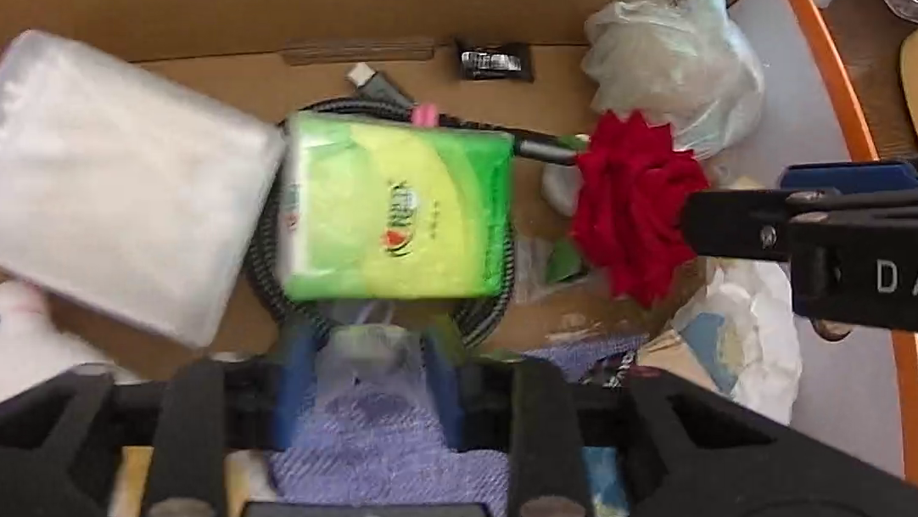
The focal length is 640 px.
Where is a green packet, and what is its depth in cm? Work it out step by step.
Position in the image: (388, 208)
Edges: (388, 298), (401, 124)
Size in pixels = √((401 − 388)² + (298 − 124)²) = 174 px
Physical size ≈ 4.8 cm
Depth = focal length × physical size ÷ size in pixels = 640 × 4.8 ÷ 174 = 17.7 cm
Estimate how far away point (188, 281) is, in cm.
15.5
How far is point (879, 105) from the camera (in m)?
0.284
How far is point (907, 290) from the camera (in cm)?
7.6
